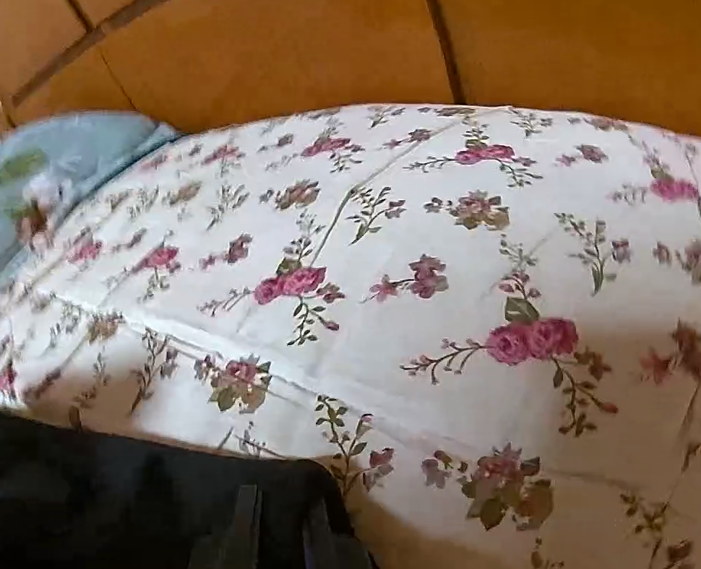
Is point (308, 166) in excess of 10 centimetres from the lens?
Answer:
yes
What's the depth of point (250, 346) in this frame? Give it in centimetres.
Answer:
Maybe 15.3 centimetres.
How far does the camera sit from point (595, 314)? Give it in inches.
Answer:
About 5.0 inches.
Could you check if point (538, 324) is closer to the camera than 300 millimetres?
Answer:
yes
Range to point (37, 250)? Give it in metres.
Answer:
Close to 0.304 metres.
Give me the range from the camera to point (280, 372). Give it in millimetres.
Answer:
141 millimetres, roughly.
